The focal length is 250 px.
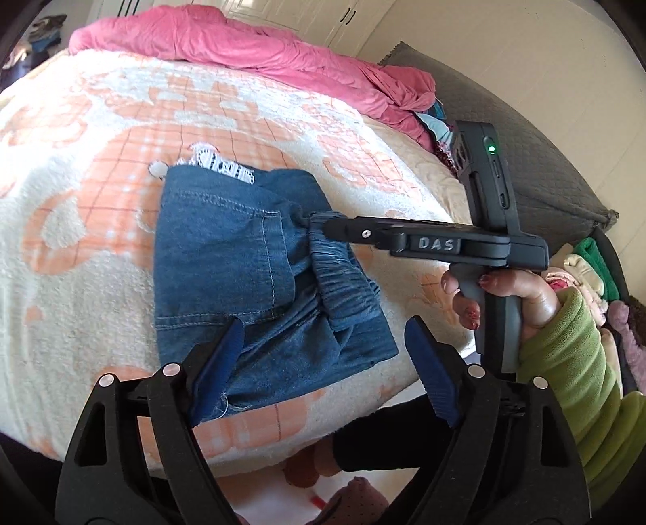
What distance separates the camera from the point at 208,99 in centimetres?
36.0

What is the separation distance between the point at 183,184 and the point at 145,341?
11.8cm

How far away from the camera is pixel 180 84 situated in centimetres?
35.5

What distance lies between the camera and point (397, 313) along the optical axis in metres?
0.250

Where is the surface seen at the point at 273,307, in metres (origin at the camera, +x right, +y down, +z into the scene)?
(-0.028, 0.028, 0.137)

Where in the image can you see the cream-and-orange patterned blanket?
(80, 250)

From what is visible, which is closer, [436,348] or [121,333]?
[436,348]

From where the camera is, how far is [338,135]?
50.7cm

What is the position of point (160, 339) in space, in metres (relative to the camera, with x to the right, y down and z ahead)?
(-0.093, 0.047, 0.114)

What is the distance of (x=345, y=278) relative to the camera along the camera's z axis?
164 mm

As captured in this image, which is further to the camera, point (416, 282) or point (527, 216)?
point (527, 216)

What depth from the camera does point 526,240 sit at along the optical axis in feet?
0.411

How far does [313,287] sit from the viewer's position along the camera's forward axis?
156 millimetres

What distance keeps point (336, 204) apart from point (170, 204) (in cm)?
21.5

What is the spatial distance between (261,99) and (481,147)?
0.488 metres

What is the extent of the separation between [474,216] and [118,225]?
282mm

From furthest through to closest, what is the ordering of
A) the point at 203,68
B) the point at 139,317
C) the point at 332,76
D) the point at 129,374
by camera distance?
the point at 332,76 → the point at 203,68 → the point at 139,317 → the point at 129,374

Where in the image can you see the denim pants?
(246, 258)

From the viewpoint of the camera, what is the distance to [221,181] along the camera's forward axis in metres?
0.185
